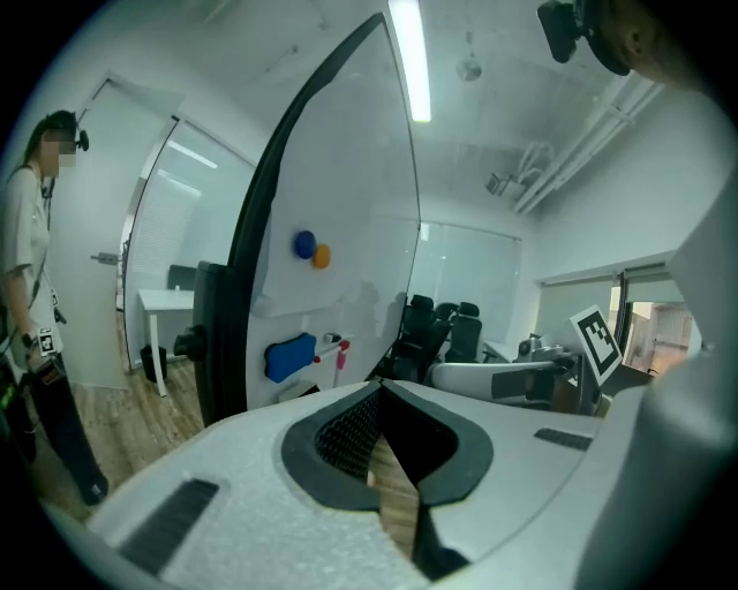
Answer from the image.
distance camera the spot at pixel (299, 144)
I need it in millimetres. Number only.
123
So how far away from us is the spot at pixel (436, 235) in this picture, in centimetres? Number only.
251.0
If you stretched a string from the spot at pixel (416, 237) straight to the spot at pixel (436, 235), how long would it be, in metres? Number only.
1.502
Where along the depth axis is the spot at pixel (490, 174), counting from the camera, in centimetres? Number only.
216.3
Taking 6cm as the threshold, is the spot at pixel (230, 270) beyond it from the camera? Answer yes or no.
yes
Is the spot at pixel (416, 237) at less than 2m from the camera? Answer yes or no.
yes
